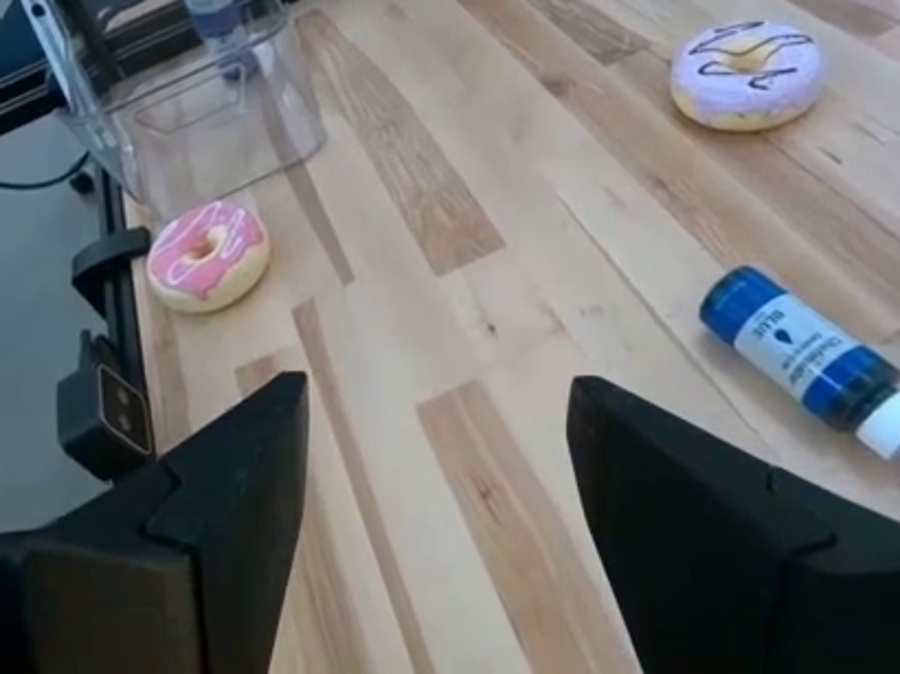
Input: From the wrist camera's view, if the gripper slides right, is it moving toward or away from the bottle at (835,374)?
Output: Toward.
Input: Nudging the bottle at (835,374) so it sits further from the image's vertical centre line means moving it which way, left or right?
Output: Right.
